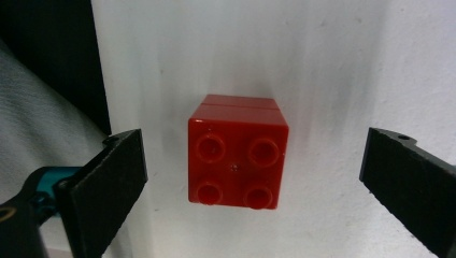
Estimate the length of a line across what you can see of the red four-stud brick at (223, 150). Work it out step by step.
True size ≈ 3.0 cm
Edge pixels: (188, 148), (284, 155)
Size in pixels = sqrt((284 - 188)^2 + (155 - 148)^2) = 96 px
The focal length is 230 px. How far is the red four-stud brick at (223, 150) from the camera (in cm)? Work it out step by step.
Depth = focal length * true size / size in pixels = 230 * 3.0 / 96 = 7.2 cm
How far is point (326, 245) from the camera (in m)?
0.13
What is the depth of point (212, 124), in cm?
7.2
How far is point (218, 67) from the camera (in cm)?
10.4
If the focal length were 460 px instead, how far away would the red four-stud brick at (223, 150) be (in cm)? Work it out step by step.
Depth = focal length * true size / size in pixels = 460 * 3.0 / 96 = 14.4 cm
